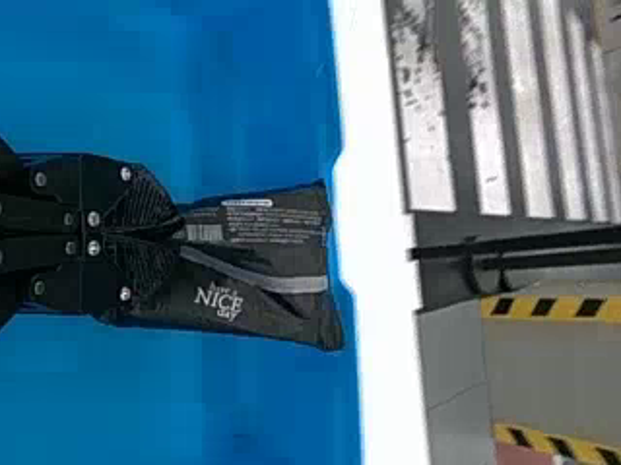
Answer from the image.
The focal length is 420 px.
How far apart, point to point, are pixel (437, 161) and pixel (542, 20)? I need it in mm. approx. 2599 millimeters
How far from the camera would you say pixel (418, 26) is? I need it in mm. approx. 2087 millimeters
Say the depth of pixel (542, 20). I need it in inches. approx. 143.4 inches
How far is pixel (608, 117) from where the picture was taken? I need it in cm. approx. 514.6 centimeters
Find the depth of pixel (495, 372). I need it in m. approx. 2.114 meters
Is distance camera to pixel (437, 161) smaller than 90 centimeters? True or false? false
